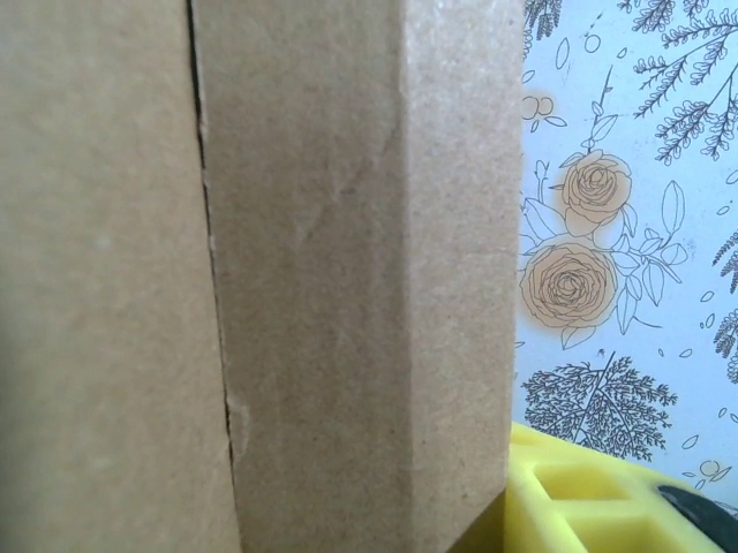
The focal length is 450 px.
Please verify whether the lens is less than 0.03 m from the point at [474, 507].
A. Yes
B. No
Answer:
B. No
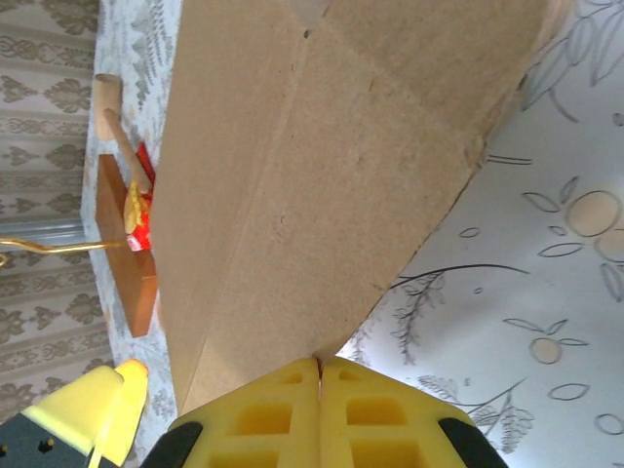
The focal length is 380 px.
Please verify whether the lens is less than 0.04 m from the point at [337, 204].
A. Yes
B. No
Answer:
B. No
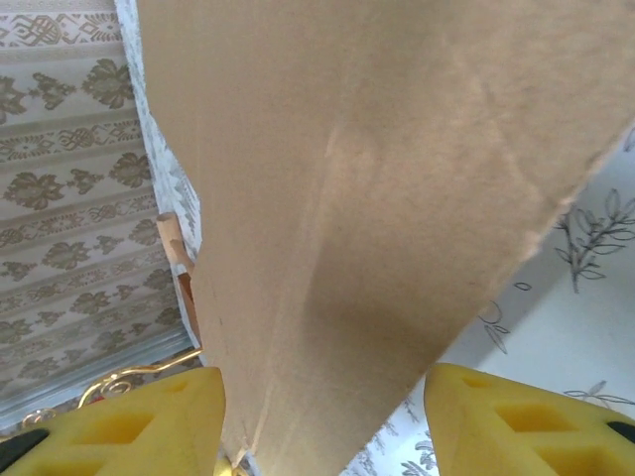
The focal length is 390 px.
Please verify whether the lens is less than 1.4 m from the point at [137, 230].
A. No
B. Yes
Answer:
B. Yes
